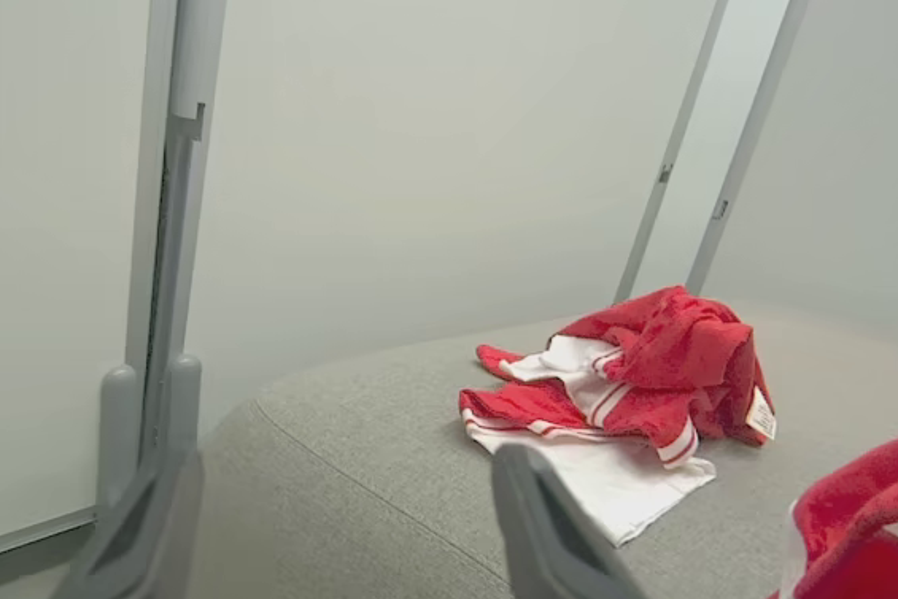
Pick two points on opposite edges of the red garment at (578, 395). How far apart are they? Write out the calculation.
Actual size ≈ 18.5 cm
Endpoints: (469, 419), (755, 357)
Apparent size = √((755 − 469)² + (419 − 357)²) = 293 px
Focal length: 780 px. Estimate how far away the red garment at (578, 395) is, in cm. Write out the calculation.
Depth = focal length × actual size ÷ apparent size = 780 × 18.5 ÷ 293 = 49.2 cm
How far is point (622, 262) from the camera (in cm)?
153.4
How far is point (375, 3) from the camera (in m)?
0.820
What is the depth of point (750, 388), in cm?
51.7
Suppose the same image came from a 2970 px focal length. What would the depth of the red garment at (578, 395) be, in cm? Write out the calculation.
Depth = focal length × actual size ÷ apparent size = 2970 × 18.5 ÷ 293 = 187.5 cm
